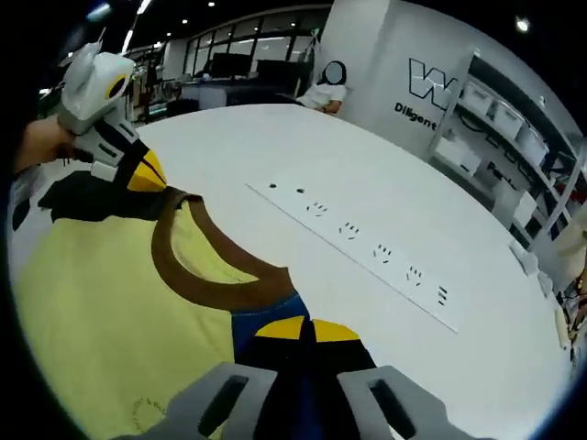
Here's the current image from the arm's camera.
Find the depth of point (337, 194). Report lengths in m. Leave out the unit. 0.244
How far from point (343, 306) is point (363, 321), in m? Leave out the unit. 0.020
By how much does the camera's distance to point (213, 129) exceed its distance to point (159, 165), in m? Leave out the unit. 0.170
